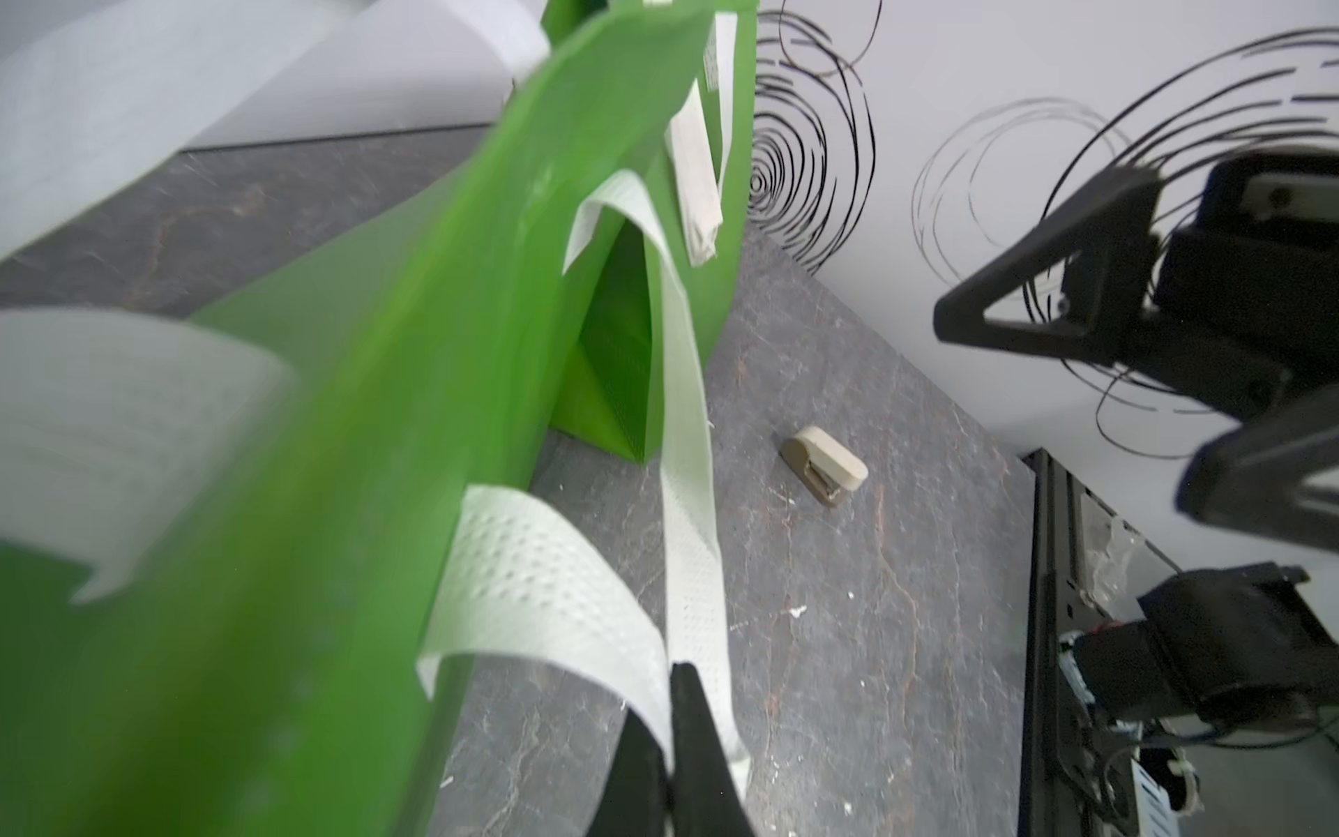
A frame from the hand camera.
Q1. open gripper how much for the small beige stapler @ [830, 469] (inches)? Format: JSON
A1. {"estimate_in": 1.7}

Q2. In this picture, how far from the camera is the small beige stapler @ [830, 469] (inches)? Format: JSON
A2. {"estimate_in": 15.0}

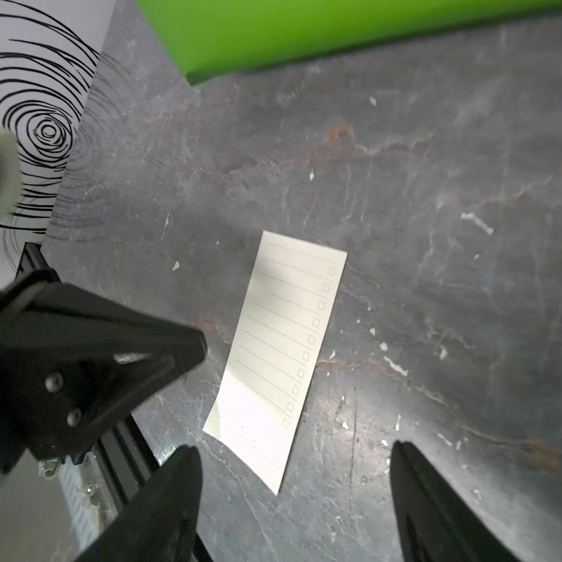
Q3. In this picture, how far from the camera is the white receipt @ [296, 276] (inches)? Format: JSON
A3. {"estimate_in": 7.9}

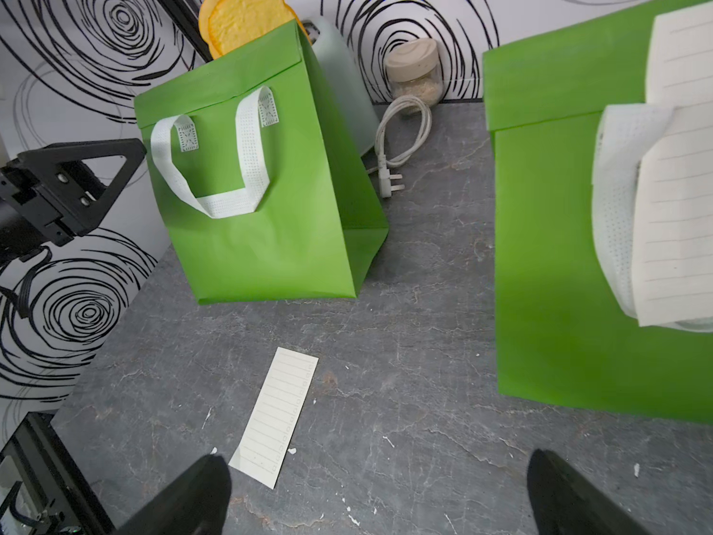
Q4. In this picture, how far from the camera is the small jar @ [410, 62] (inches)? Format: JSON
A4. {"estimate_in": 18.3}

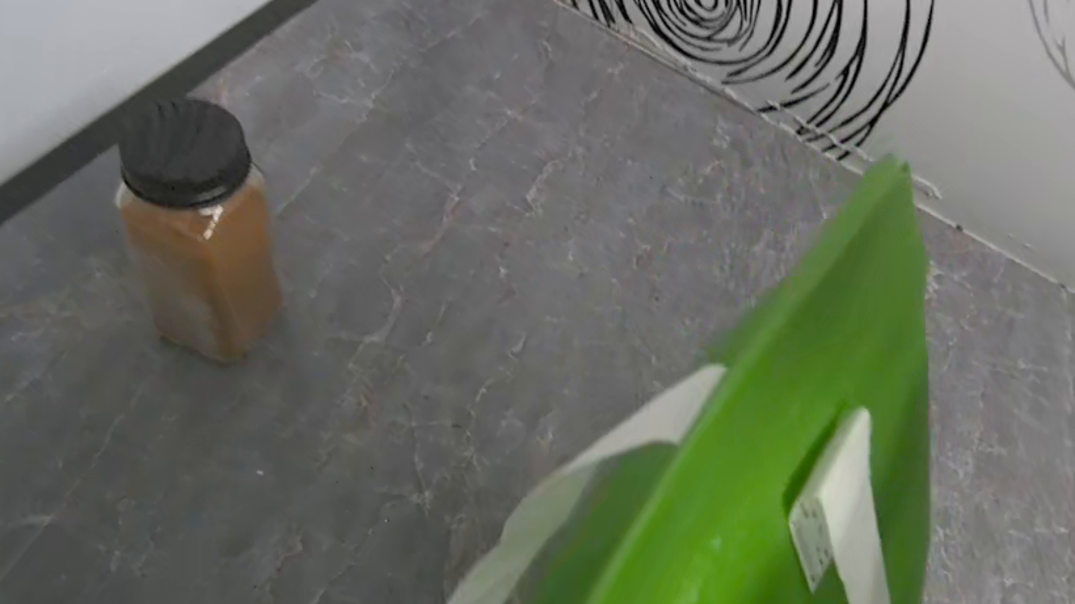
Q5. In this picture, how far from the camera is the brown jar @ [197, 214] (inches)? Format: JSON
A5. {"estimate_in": 13.0}

